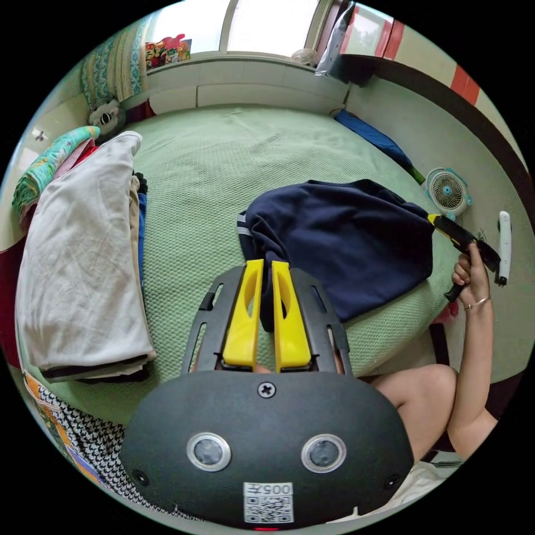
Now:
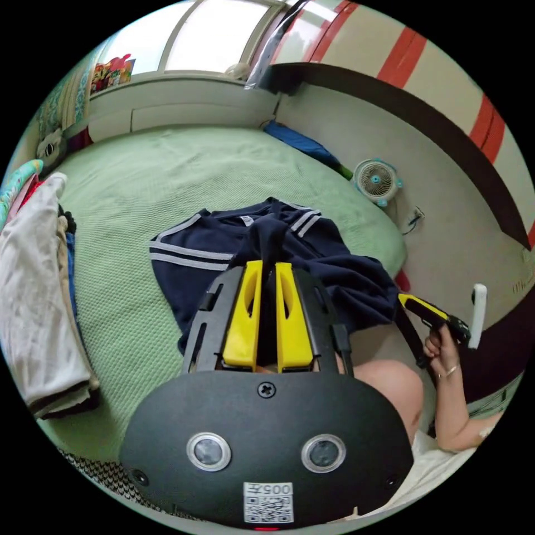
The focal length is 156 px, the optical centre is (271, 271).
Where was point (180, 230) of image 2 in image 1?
[270, 209]
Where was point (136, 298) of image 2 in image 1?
[219, 271]
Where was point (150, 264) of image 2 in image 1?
[237, 239]
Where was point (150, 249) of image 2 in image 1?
[237, 223]
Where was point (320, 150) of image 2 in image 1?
[394, 148]
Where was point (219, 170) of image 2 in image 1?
[302, 154]
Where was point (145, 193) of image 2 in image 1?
[227, 166]
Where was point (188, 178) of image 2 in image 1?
[272, 157]
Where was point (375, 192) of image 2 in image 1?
[445, 204]
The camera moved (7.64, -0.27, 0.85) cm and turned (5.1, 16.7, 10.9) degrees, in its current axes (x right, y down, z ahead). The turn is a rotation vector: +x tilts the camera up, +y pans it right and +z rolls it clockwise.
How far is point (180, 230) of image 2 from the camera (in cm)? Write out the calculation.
In image 1: (270, 209)
Lens distortion: too large to triangulate
Depth ≈ 27.8 cm
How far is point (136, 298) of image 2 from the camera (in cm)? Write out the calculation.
In image 1: (219, 271)
Lens distortion: too large to triangulate
Depth ≈ 19.3 cm
